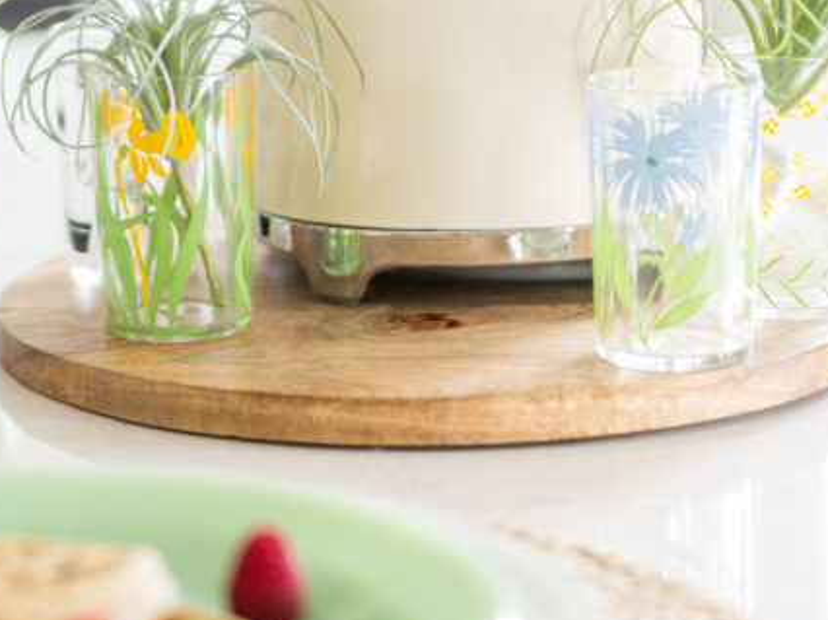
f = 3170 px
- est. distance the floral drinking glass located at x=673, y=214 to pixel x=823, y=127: 0.08 m
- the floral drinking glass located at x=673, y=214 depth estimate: 0.98 m
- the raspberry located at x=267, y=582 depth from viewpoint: 0.80 m
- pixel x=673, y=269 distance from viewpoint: 0.98 m
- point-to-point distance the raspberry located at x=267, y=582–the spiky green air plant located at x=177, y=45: 0.26 m
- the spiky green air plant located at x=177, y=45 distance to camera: 1.01 m
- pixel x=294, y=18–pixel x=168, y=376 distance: 0.14 m
